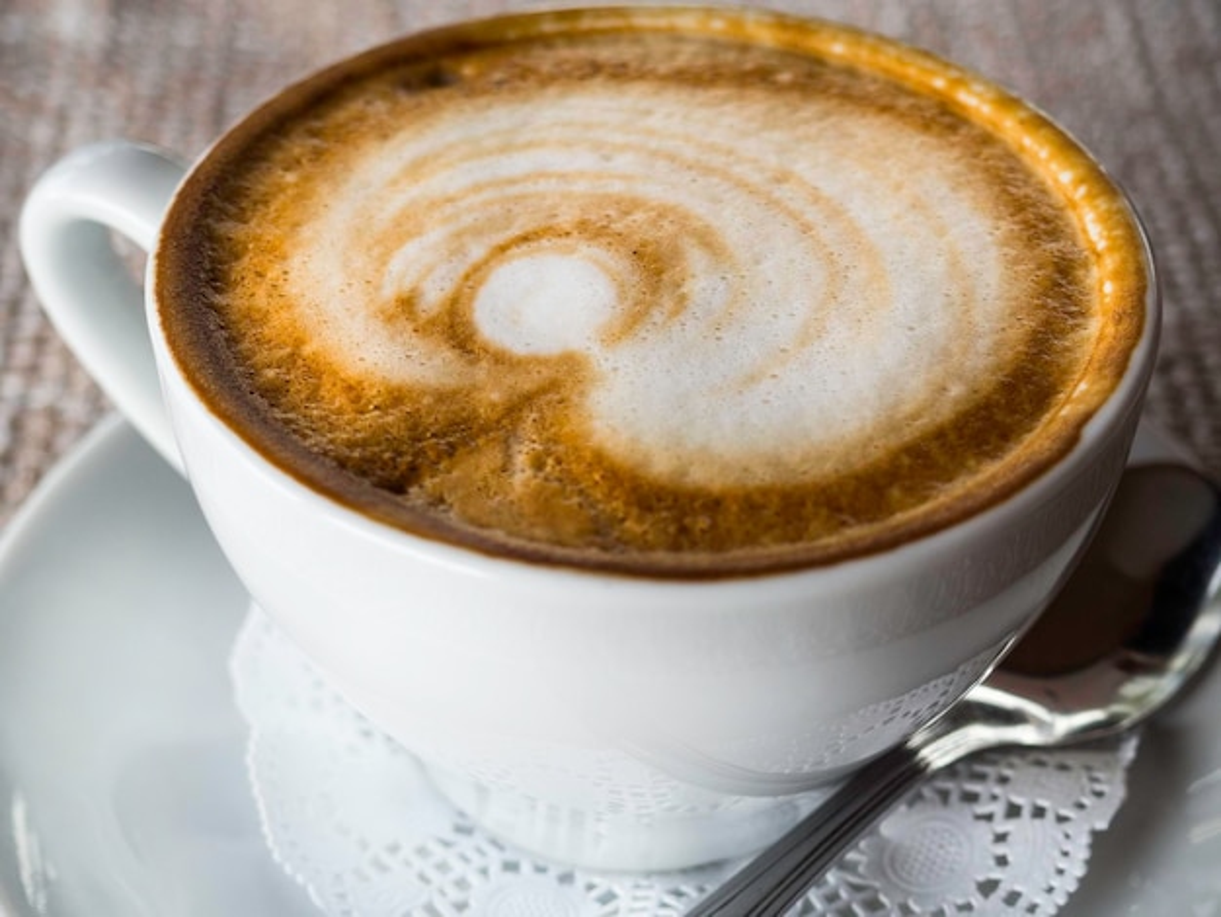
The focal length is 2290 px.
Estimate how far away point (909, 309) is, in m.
0.20
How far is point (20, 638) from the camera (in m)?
0.23
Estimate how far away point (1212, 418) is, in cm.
28.7
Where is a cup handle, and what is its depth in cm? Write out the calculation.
Location: (100, 270)
Edge pixels: (84, 149), (178, 469)
Apparent size = sqrt((178 - 84)**2 + (469 - 149)**2) = 334 px
Actual size ~ 3.4 cm
Distance from the camera = focal length * actual size / apparent size = 2290 * 3.4 / 334 = 23.3 cm
